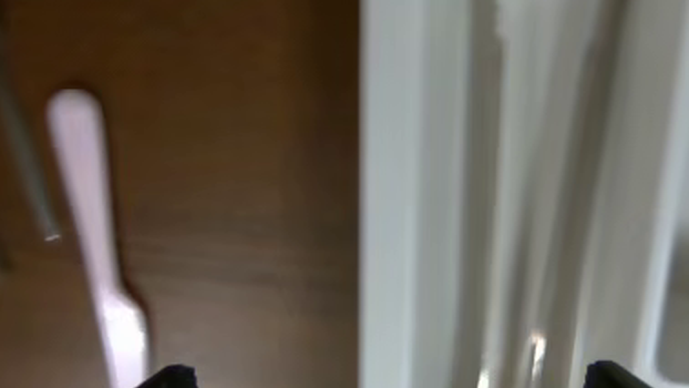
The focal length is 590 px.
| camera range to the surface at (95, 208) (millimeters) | 283 |
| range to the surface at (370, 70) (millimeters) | 180 |
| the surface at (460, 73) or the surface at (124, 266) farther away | surface at (124, 266) |
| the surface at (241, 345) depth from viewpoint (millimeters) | 285 |
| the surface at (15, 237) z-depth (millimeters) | 307 |
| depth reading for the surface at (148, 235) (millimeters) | 283 |
